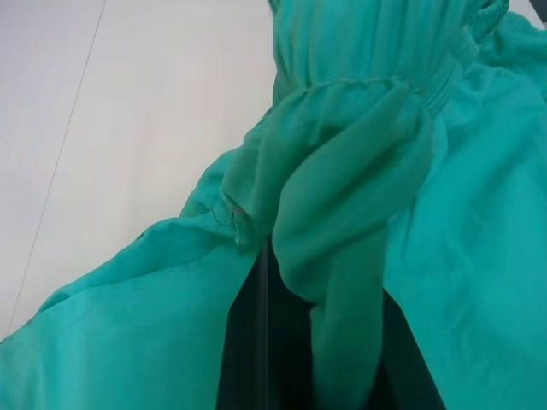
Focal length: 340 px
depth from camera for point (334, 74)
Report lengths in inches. 2.4
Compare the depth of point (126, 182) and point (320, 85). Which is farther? point (126, 182)
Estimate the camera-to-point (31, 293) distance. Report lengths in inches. 8.6
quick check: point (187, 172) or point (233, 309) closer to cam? point (233, 309)
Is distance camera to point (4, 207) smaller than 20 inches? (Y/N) Y.
